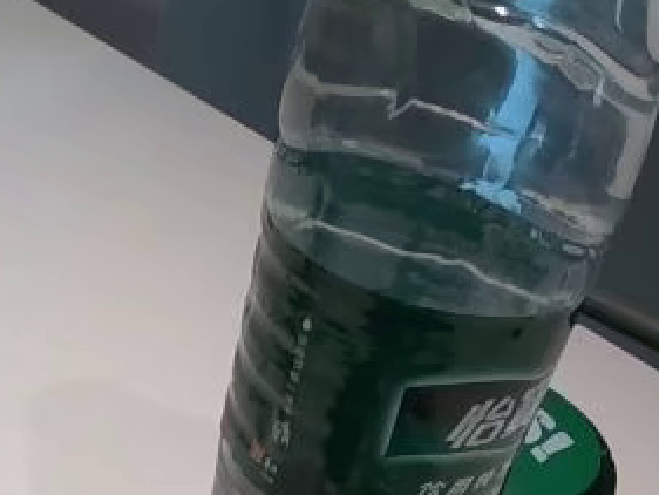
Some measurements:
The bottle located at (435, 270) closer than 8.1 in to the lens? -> yes
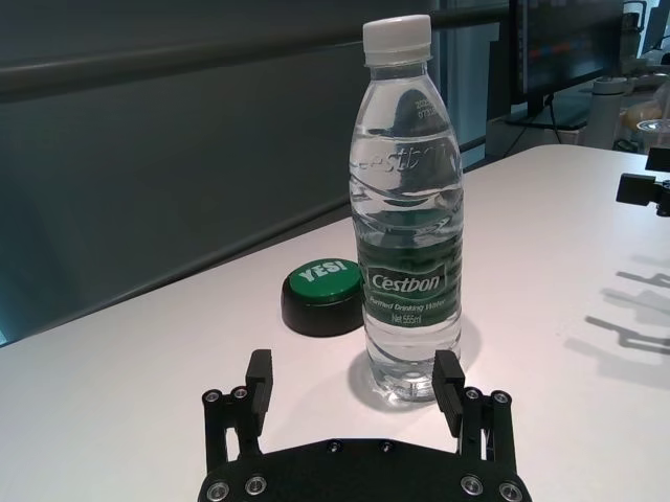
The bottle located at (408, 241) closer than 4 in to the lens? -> no
